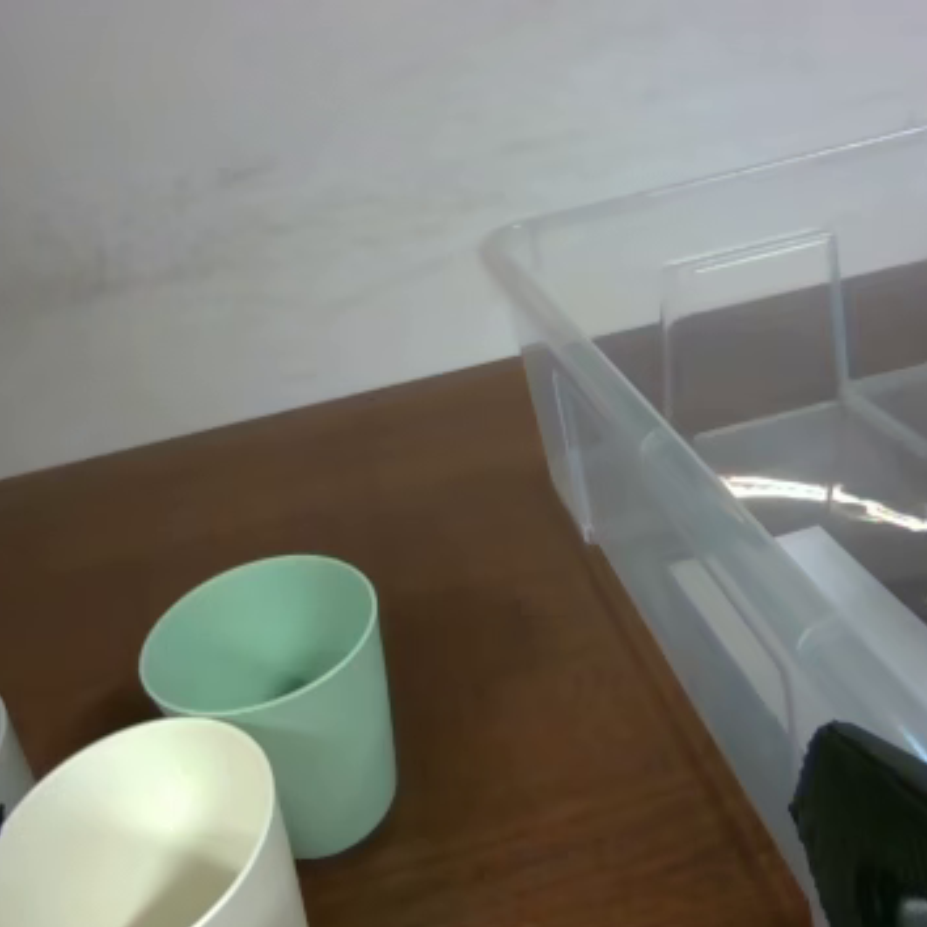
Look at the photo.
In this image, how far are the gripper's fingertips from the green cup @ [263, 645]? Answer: Looks like 9.2 in.
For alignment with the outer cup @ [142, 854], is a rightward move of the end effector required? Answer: nope
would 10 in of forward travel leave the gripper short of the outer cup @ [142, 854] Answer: nope
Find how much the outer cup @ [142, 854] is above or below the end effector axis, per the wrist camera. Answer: About 5.6 in down.
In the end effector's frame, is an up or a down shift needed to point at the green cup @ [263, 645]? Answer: Move the gripper down.
